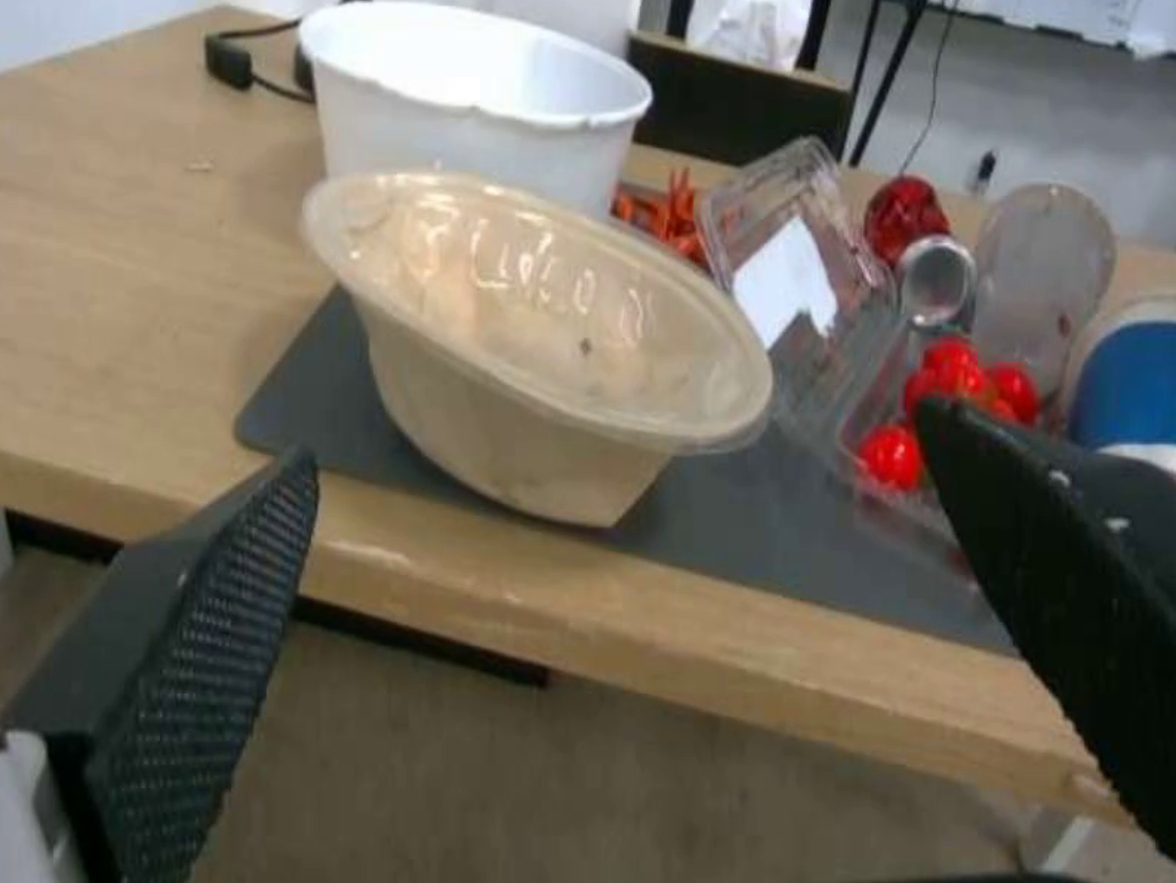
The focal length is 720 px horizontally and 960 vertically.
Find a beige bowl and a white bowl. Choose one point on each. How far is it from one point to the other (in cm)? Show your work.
Beige bowl: pixel (553, 356), depth ≈ 33.0 cm
White bowl: pixel (396, 108), depth ≈ 36.1 cm
Difference across the image ≈ 12.3 cm
Depth difference = 36.1 - 33.0 = 3.1 cm
Distance = sqrt(difference across the image^2 + depth difference^2) = sqrt(12.3^2 + 3.1^2) = 12.7 cm
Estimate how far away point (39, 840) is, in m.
0.06
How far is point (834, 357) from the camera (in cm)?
37.8
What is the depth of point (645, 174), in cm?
65.2
